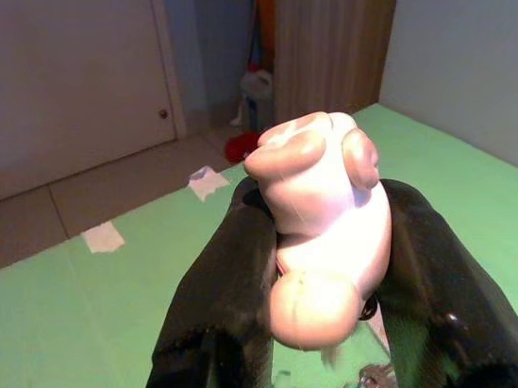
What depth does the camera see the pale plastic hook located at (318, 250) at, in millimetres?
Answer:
Somewhere near 72 millimetres.
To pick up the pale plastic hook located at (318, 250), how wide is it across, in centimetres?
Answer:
2.2 centimetres
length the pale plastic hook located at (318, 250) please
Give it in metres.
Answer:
I make the pale plastic hook located at (318, 250) about 0.044 metres.
